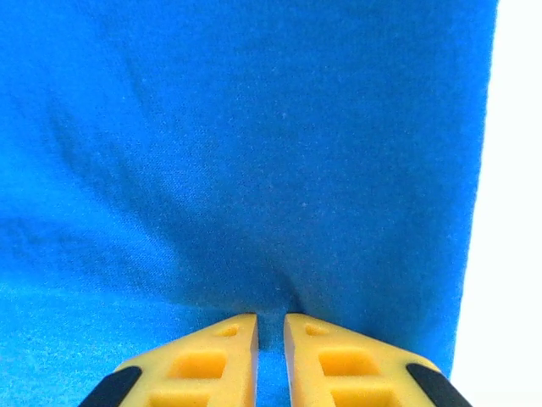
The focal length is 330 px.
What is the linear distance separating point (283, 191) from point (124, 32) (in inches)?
1.86

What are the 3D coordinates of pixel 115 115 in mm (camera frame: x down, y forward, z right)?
(-20, 74, -34)

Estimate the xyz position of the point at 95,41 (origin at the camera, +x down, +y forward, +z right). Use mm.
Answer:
(-34, 69, -36)

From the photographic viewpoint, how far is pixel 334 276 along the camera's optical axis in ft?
0.281

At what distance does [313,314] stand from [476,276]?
4.3cm

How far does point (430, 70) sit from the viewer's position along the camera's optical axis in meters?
0.067

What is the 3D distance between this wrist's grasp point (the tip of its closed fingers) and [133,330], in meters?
0.040

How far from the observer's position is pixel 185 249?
8.4 cm

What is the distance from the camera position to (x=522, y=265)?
83 millimetres

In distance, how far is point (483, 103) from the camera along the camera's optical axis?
0.069 m

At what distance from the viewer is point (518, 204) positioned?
0.249ft

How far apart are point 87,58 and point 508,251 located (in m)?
0.107

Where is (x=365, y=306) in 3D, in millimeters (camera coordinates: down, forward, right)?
(27, 88, 26)

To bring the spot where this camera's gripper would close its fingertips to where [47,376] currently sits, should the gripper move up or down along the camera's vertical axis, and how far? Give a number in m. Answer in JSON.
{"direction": "down", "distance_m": 0.019}

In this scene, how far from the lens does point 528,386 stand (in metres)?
0.103

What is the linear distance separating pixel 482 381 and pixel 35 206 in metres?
0.137

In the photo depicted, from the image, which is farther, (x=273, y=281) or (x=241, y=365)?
(x=273, y=281)

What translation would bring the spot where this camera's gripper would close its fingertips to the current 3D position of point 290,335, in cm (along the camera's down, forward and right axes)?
(-0.4, -1.3, 0.4)

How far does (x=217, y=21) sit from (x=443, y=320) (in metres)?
0.093

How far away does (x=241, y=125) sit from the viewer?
0.073 m

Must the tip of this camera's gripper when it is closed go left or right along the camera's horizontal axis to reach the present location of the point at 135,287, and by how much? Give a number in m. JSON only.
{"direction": "left", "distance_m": 0.037}

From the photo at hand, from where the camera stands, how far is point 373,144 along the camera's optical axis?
2.90 inches

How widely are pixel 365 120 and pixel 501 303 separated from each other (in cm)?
6.3
